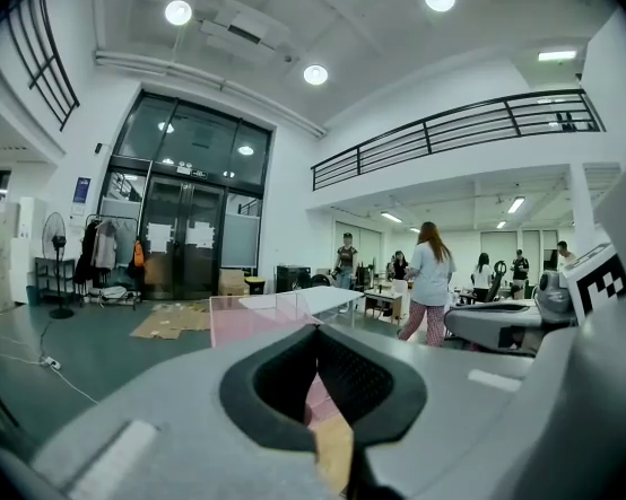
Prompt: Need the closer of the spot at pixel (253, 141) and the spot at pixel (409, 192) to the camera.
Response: the spot at pixel (409, 192)

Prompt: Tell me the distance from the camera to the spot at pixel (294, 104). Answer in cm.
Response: 339 cm

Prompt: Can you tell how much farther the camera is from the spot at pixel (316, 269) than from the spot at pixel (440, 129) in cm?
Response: 262 cm

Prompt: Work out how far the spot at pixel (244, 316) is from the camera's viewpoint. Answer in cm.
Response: 49 cm

